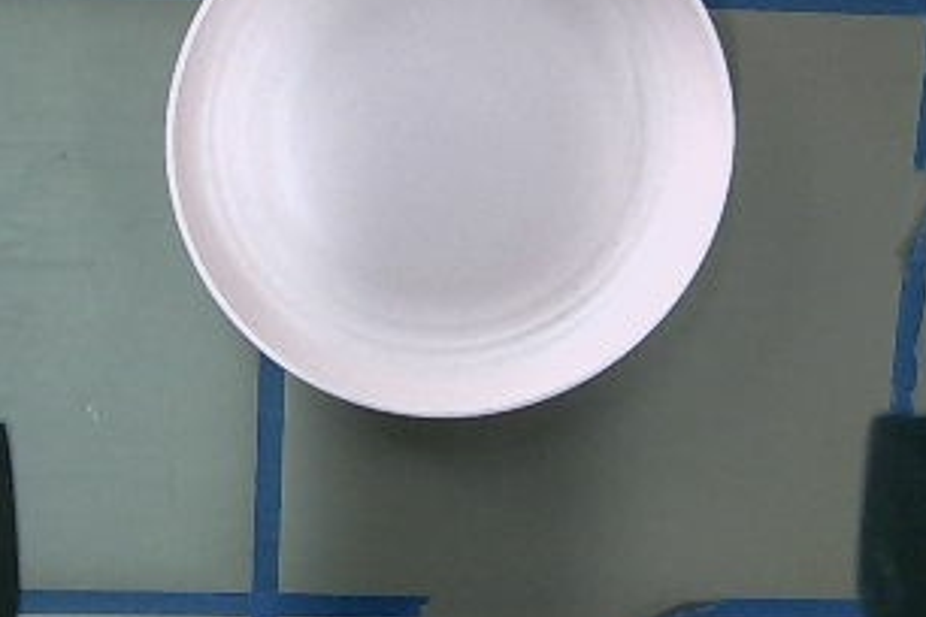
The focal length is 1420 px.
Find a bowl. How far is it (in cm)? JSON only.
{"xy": [452, 89], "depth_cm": 50.9}
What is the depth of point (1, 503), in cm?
13.8
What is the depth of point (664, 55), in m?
0.501
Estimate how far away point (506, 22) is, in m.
0.505
